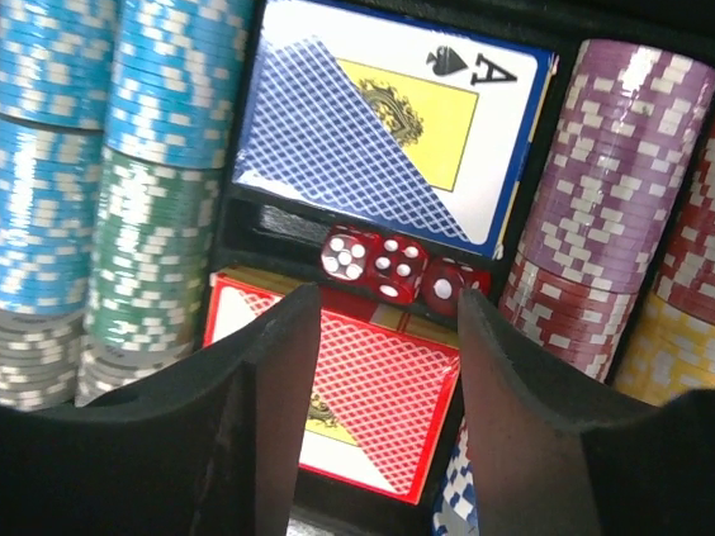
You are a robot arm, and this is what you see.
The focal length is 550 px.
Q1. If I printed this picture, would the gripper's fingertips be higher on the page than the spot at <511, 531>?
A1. Yes.

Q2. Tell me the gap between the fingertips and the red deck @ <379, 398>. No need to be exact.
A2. 6 cm.

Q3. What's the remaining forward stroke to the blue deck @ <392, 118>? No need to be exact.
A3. 6 cm.

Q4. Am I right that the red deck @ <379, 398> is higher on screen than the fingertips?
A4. No.

